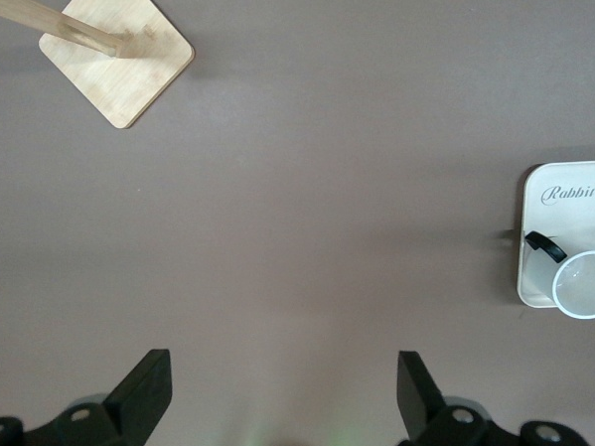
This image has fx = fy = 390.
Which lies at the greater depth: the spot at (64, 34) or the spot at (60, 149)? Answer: spot at (60, 149)
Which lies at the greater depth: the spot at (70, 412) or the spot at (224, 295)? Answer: spot at (224, 295)
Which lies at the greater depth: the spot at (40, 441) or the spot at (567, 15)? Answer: spot at (567, 15)
